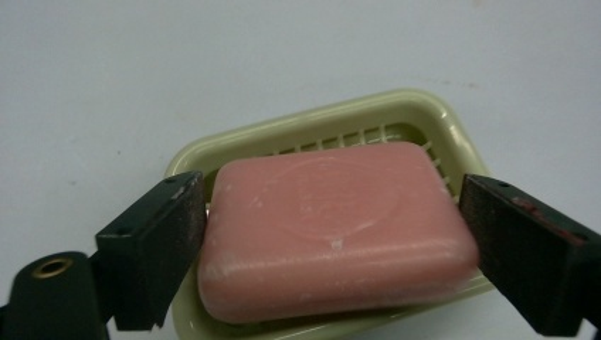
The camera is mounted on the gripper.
For this image, is point (x=163, y=118) less than 100 mm away from the camera? (yes/no)
no
Is point (x=414, y=16) nearer the camera than point (x=569, y=118), or is it the reverse?
point (x=569, y=118)
Work out how far point (x=148, y=71) is from the camera's viewpoint. In millimetres, please.
181 mm
Tell me if point (x=60, y=51) is nearer to the camera than 100 mm. (yes/no)
no
Could you estimate how far point (x=471, y=16) is from the camera (millimetres)?
188 mm
Check whether the distance from the camera to point (x=48, y=244) is below 82 mm. (yes/no)
no
